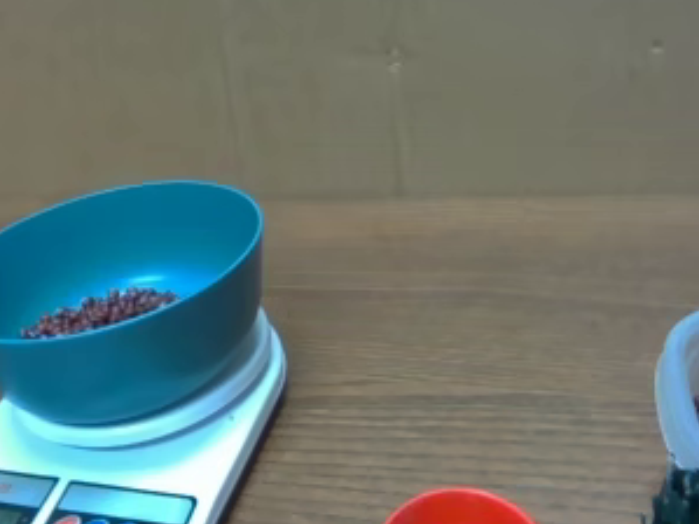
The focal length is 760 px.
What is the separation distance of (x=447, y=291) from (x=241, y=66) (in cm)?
27.6

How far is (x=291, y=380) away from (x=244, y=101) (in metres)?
0.303

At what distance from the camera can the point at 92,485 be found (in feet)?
1.139

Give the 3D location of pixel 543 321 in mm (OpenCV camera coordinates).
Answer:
(114, 35, 463)

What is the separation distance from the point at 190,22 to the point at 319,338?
0.317m

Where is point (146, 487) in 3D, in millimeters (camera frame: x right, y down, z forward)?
(-93, 102, 342)

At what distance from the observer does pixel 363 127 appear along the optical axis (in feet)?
2.091

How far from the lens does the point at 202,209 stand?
442 millimetres

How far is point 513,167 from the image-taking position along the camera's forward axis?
620mm

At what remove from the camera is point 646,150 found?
58.7 cm

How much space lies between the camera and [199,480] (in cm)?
34.2

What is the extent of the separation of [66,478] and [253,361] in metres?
0.106

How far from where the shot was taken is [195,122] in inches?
26.54

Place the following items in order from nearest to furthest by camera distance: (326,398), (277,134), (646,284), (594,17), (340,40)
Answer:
1. (326,398)
2. (646,284)
3. (594,17)
4. (340,40)
5. (277,134)

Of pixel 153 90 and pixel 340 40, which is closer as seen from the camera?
pixel 340 40

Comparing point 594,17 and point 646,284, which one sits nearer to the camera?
point 646,284

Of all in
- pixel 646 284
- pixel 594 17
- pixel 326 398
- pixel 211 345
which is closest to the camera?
pixel 211 345

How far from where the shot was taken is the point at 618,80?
569mm

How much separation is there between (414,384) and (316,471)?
0.080 meters

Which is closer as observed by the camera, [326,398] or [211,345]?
[211,345]

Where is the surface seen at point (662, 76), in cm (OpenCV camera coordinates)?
(22.4, -13.5, 55.9)

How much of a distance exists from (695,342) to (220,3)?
459 mm

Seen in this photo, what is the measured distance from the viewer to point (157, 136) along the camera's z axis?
691 millimetres
